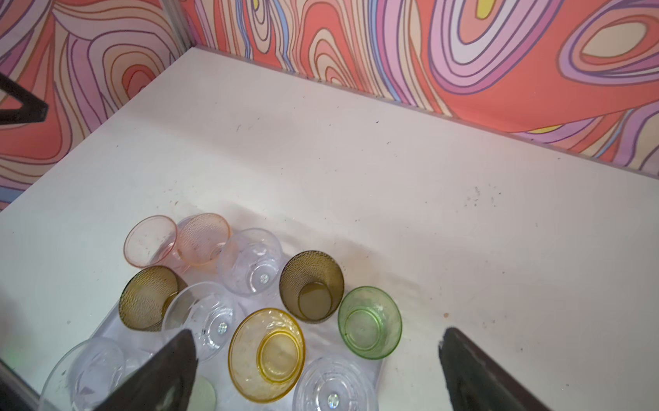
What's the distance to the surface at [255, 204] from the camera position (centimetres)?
I'd say 47.5 cm.
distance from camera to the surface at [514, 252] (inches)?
It's roughly 17.3 in from the lens.
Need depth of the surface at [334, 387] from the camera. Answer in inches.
Roughly 13.6 in from the viewpoint.
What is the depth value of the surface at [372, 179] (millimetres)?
Depth: 504 mm.
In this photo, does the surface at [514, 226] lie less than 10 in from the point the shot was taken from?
no
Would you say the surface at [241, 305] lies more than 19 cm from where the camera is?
yes
